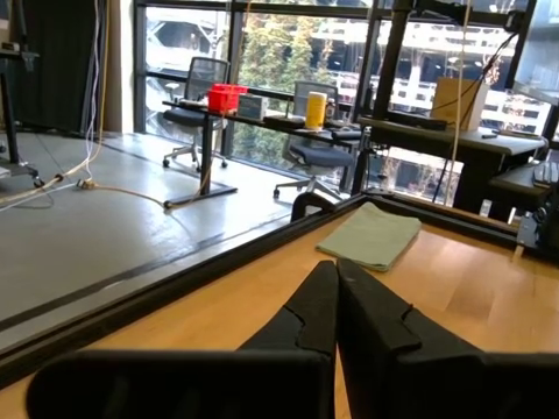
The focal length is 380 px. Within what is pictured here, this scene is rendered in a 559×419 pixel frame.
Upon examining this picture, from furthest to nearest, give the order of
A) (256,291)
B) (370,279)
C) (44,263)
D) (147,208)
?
(147,208), (44,263), (256,291), (370,279)

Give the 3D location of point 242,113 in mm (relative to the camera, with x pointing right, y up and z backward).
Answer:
(-239, 637, -2523)

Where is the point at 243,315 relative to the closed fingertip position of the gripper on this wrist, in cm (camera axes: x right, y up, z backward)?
(-5.2, -9.0, -28.2)

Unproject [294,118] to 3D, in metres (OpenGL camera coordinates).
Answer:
(0.099, 0.600, -2.481)

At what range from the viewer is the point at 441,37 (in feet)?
9.530

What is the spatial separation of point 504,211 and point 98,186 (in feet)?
10.063

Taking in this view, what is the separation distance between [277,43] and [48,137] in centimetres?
289.5

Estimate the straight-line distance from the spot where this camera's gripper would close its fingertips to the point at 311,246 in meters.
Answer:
0.466

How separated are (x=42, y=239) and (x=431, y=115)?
223.6 centimetres

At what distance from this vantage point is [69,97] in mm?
4351

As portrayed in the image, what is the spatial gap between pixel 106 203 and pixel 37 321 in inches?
56.65

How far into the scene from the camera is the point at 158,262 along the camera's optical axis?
2202mm

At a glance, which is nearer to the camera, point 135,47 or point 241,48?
point 241,48

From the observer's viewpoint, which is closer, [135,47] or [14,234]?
[14,234]

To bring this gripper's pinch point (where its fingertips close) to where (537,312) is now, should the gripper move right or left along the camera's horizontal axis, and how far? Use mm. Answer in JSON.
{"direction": "right", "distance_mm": 314}

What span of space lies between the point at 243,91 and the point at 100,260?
1.428m

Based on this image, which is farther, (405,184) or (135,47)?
(135,47)

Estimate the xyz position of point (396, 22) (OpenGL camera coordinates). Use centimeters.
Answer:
(35.6, 56.7, -112.5)

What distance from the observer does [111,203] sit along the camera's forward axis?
2938mm

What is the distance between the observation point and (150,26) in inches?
180.39

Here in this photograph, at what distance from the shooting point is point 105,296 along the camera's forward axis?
72.63 inches

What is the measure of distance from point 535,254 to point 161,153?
4301mm

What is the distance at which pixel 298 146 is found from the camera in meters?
3.151

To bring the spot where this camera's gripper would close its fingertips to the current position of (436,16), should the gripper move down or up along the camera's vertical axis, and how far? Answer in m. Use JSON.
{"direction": "up", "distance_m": 0.650}

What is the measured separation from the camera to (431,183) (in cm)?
307.1

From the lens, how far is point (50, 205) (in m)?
2.760

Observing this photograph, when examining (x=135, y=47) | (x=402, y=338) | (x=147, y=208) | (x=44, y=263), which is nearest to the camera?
(x=402, y=338)
